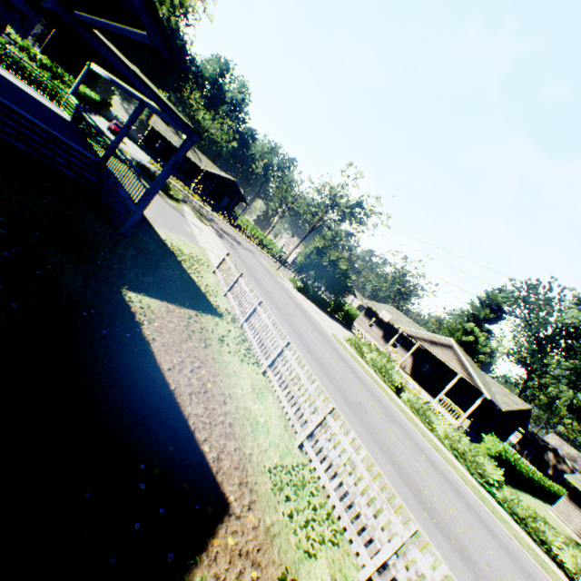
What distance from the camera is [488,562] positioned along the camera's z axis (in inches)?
344

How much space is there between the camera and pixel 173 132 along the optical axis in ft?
180

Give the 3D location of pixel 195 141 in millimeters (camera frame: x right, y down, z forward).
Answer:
(-3271, -5149, 10016)

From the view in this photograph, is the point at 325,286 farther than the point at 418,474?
Yes

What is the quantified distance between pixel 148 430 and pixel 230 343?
4.66 m

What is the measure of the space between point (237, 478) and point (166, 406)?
168 cm

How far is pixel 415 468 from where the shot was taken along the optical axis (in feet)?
36.7

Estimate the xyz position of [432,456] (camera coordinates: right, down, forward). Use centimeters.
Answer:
(717, 836, 1466)

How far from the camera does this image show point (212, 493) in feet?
13.8

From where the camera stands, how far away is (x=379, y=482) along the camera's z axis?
17.4 feet

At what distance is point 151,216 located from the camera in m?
15.5

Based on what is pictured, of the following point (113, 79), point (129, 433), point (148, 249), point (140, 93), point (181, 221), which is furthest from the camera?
point (181, 221)

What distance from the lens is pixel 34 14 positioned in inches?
1809

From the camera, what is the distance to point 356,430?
404 inches

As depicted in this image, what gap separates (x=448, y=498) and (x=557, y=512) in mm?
27332

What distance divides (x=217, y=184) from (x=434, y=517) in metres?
60.6

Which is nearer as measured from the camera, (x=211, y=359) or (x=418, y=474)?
(x=211, y=359)

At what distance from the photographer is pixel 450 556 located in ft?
24.5

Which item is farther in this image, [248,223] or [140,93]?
[248,223]

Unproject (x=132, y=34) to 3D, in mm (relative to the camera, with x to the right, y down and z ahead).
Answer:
(-2347, -3807, 4328)

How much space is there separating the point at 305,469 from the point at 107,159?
14554 mm

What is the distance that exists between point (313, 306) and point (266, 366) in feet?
84.6

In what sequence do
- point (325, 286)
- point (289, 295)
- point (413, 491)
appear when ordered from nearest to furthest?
point (413, 491) → point (289, 295) → point (325, 286)
